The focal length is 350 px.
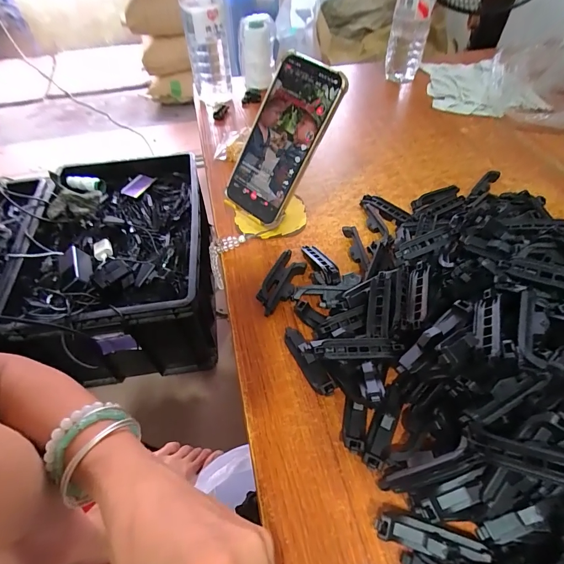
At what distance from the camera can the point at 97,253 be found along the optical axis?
883 mm

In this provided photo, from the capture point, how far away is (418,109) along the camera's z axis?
0.655 meters

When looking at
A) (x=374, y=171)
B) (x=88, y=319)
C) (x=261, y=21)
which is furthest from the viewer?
(x=88, y=319)

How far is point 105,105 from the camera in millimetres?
2064

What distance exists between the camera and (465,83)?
2.184ft

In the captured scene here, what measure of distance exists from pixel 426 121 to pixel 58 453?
685mm

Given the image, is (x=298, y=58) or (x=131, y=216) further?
(x=131, y=216)

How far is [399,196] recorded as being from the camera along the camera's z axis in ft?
1.582

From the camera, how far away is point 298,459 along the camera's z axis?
0.889 feet

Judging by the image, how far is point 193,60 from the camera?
628mm

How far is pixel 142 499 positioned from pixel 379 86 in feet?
2.648

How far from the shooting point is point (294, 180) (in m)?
0.377

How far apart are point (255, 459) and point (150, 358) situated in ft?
2.326

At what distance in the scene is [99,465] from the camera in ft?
0.695

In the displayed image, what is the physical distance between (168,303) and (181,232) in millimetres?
259

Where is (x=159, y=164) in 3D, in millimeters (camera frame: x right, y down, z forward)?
(-370, -357, 1058)

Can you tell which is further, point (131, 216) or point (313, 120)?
point (131, 216)

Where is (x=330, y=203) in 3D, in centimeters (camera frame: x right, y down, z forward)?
(6.5, -10.6, 47.2)

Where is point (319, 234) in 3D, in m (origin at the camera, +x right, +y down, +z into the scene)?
(0.047, -0.060, 0.435)

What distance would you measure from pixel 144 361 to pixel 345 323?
73.5 cm

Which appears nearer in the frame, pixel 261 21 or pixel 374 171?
pixel 374 171

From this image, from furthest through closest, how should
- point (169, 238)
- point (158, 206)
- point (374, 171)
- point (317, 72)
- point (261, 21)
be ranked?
point (158, 206) → point (169, 238) → point (261, 21) → point (374, 171) → point (317, 72)

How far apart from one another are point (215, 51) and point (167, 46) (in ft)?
4.969
